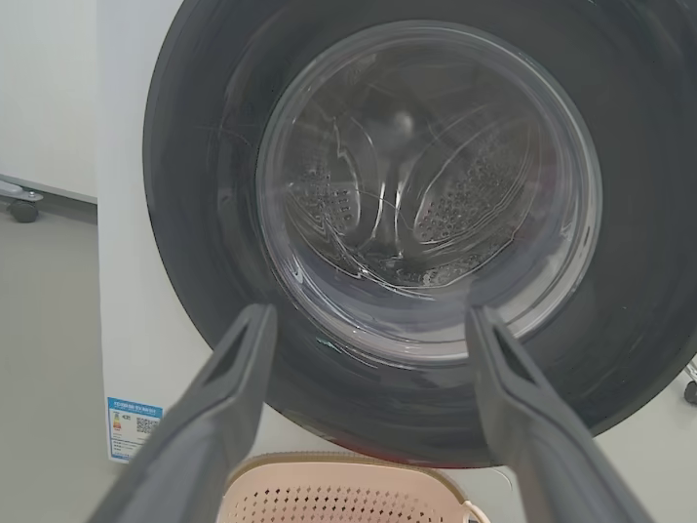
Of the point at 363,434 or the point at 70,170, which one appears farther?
the point at 70,170

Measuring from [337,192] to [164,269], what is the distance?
188 mm

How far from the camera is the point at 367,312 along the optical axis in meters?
0.50

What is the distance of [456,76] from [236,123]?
0.19m

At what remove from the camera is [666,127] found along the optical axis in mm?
310

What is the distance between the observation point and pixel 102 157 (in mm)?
442

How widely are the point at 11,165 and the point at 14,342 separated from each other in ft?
1.68

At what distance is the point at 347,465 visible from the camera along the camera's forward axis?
0.54 metres

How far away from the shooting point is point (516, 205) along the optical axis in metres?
0.45

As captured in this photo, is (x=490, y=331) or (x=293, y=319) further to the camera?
(x=293, y=319)

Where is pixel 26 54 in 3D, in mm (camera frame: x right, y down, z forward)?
(-641, -414, 982)

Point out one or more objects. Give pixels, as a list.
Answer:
- door (661, 191)

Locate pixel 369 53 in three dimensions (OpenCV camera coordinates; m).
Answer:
(0.018, -0.168, 0.388)

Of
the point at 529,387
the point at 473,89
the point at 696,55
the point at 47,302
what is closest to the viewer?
the point at 529,387

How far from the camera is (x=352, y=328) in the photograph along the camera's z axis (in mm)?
491

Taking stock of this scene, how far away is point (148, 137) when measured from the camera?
1.337ft

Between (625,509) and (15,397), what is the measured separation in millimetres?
822

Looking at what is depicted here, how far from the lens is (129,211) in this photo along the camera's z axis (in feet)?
1.51
